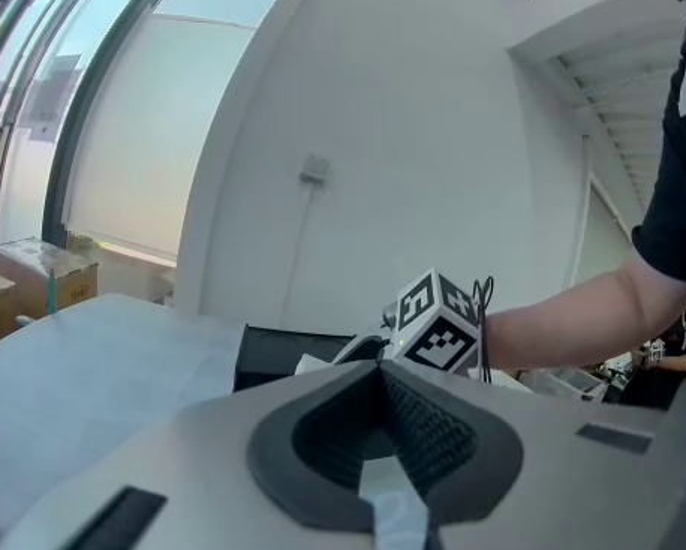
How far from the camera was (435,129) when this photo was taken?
776 millimetres

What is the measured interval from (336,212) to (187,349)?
59.7 cm

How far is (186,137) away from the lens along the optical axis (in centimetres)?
86.8

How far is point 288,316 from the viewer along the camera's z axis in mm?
821

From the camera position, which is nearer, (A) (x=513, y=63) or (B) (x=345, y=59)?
(B) (x=345, y=59)

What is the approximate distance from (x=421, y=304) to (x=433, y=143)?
864 millimetres

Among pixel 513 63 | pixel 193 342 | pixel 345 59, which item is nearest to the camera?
pixel 193 342

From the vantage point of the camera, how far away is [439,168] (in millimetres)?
820

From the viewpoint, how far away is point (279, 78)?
0.623 metres

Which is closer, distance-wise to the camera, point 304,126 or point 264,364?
point 264,364

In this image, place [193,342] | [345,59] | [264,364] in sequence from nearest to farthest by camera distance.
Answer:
[264,364], [193,342], [345,59]

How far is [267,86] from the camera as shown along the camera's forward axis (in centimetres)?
62.3

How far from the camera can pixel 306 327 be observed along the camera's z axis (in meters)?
0.844

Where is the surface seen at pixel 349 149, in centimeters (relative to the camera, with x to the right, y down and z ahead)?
(1.6, -44.8, 73.4)

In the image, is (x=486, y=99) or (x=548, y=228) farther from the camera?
(x=548, y=228)

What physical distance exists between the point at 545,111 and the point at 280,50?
1.579 meters

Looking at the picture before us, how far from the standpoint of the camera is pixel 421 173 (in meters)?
0.808

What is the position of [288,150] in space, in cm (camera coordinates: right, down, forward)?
(-19.4, -41.5, 69.5)

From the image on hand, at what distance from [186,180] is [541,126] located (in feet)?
6.588

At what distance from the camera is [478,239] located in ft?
3.082

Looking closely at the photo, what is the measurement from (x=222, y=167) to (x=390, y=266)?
69.2 centimetres

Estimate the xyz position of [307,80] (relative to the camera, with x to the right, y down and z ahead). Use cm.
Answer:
(-14.6, -68.8, 64.2)

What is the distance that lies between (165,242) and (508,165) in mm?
1765
